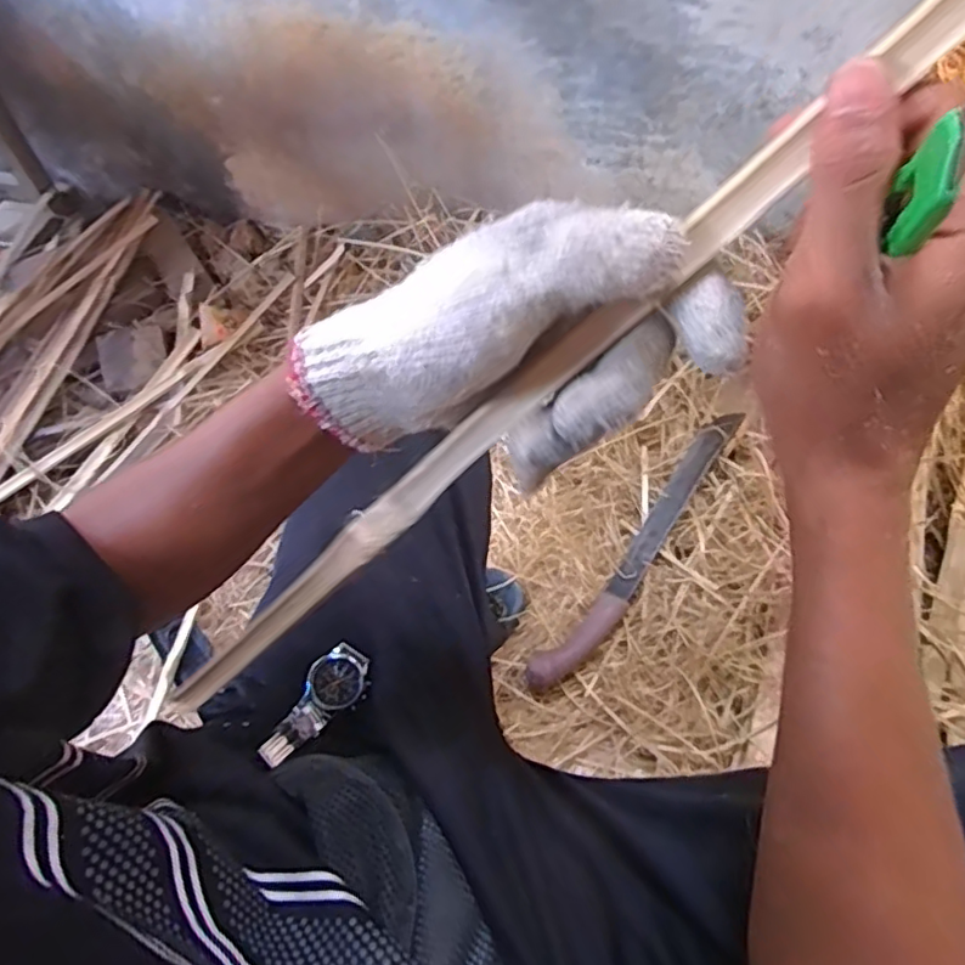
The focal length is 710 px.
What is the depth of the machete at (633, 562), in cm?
81.7
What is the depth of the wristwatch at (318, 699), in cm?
47.7
